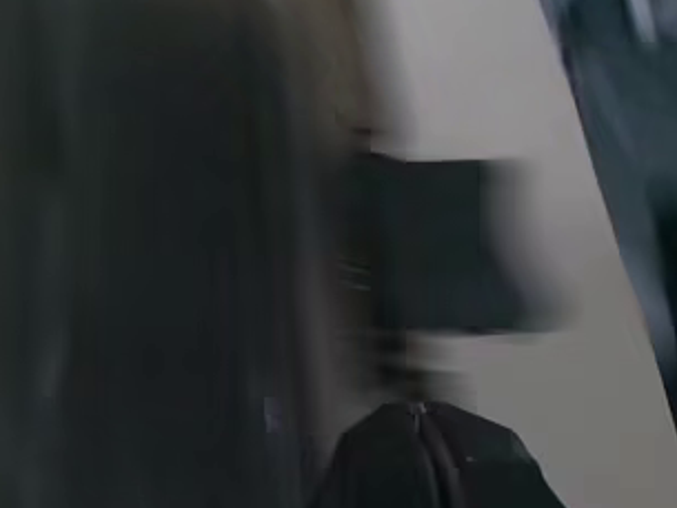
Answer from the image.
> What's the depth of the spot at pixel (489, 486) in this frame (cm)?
7.1 centimeters
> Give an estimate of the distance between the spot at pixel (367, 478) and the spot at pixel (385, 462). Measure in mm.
3 millimeters
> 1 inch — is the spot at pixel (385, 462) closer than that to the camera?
No
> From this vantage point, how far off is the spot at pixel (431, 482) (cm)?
7.1 centimeters
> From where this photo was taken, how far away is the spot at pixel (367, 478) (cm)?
7.1 centimeters
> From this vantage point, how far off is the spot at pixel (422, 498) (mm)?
69 millimeters
